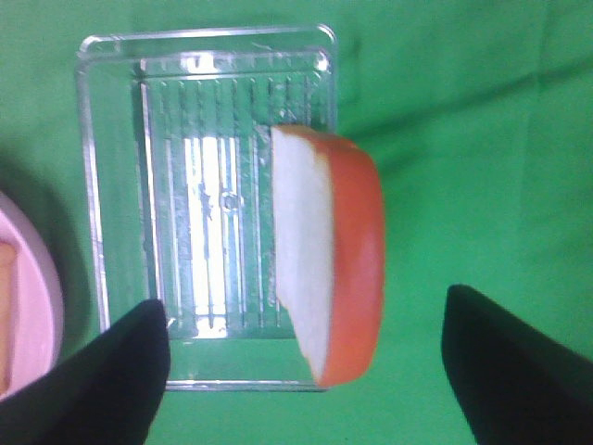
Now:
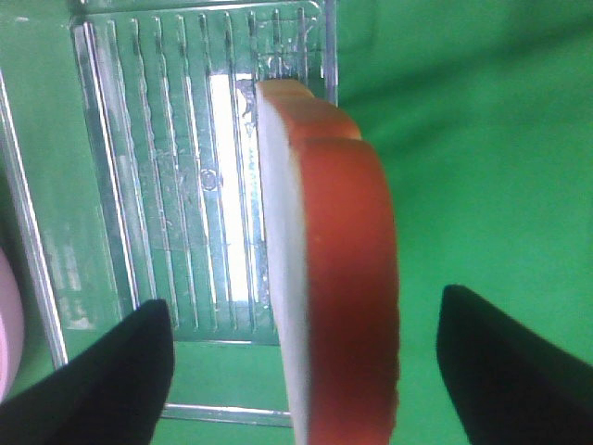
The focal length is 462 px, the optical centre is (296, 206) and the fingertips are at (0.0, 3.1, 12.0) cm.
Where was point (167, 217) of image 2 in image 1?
[193, 232]
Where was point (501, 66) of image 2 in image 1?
[448, 116]
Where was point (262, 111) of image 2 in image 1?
[280, 143]
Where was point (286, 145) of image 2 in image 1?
[311, 154]
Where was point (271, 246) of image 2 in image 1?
[281, 246]
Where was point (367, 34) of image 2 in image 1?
[352, 95]
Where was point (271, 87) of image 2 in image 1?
[286, 127]
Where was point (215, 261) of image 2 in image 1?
[231, 267]
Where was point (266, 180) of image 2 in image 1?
[279, 195]
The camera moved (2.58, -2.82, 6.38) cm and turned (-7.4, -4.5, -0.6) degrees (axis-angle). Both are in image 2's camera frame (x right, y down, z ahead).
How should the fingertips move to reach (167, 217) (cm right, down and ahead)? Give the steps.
Match in image 1: (193, 232)
Lens distortion: small
With the camera's turn undone = (193, 232) rotated by (7.4, 4.5, 0.6) degrees = (231, 171)
Disparity in x = 231 - 167 = 64 px
Pixels from centre = 231 - 296 = -65 px
Depth = (focal length × move right - pixels from centre × move ahead) / disparity = (462 × 2.58 - (-65) × 6.38) / 64 = (1191.96 - (-414.7)) / 64 = 1606.66 / 64 = 25.1 cm
Right of the camera = (x - centre x) × depth / focal length = (167 - 296) × 25.1 / 462 = -7.0 cm
Down from the camera = (y - centre y) × depth / focal length = (217 - 206) × 25.1 / 462 = 0.6 cm
From the fingertips = (right, down, depth) - fingertips = (-7.0, 0.6, 25.1) - (0.0, 3.1, 12.0) = (-7.0, -2.5, 13.1) cm
If I closed now, would that point be between the fingertips? no
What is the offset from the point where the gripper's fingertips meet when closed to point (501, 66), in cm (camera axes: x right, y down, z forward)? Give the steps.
Match in image 1: (448, 116)
Lens distortion: small
With the camera's turn undone = (448, 116) rotated by (7.4, 4.5, 0.6) degrees = (497, 50)
Disparity in y = 50 - 66 = -16 px
Pixels from centre = 50 - 206 = -156 px
Depth = (focal length × move down - pixels from centre × move ahead) / disparity = (462 × (-2.82) - (-156) × 6.38) / (-16) = (-1302.84 - (-995.28)) / (-16) = -307.56 / (-16) = 19.2 cm
Right of the camera = (x - centre x) × depth / focal length = (501 - 296) × 19.2 / 462 = 8.5 cm
Down from the camera = (y - centre y) × depth / focal length = (66 - 206) × 19.2 / 462 = -5.8 cm
From the fingertips = (right, down, depth) - fingertips = (8.5, -5.8, 19.2) - (0.0, 3.1, 12.0) = (8.5, -8.9, 7.2) cm
If I closed now, would that point be between the fingertips? no
